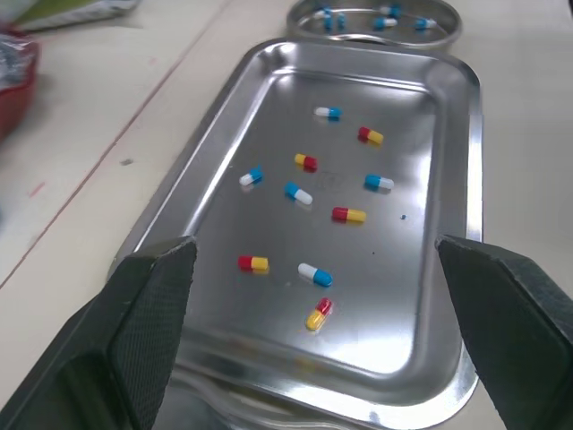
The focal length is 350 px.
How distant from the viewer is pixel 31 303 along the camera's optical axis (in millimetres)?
222

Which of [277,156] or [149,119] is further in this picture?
[149,119]

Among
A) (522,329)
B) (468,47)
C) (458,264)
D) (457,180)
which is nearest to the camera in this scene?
(522,329)

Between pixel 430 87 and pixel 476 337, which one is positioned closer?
pixel 476 337

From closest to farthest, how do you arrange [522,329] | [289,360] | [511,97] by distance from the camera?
1. [522,329]
2. [289,360]
3. [511,97]

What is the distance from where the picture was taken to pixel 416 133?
0.289m

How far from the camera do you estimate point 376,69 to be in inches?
12.97

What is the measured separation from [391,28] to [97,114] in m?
0.320

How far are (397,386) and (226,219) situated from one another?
0.151 meters

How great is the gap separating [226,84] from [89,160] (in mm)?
133

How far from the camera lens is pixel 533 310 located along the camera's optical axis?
2.51 inches

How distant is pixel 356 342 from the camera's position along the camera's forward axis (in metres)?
0.198

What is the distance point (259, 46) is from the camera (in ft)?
1.105

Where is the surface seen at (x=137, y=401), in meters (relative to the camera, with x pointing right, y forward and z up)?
(-0.028, 0.064, -0.034)

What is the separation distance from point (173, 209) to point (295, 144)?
11.3 cm

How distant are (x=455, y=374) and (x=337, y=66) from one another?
280mm

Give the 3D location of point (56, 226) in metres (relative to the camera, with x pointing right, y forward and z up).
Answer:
(-0.170, 0.256, -0.007)

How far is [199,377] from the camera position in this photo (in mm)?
173

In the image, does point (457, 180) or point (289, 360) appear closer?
point (289, 360)

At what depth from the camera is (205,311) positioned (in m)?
0.214

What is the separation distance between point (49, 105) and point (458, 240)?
39.1cm

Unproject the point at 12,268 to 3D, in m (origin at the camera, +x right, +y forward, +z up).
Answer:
(-0.189, 0.237, -0.035)

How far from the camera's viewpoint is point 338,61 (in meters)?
0.335
